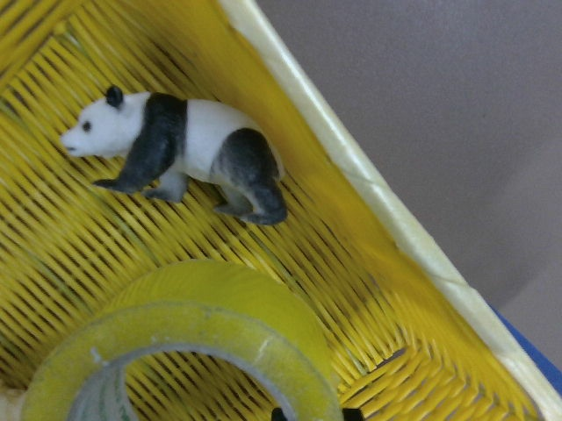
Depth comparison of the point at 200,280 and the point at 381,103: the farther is the point at 381,103.
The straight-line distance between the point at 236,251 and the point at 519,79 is 209 mm.
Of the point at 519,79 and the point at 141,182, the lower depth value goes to the point at 141,182.
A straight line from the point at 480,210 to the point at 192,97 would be 195 mm long.
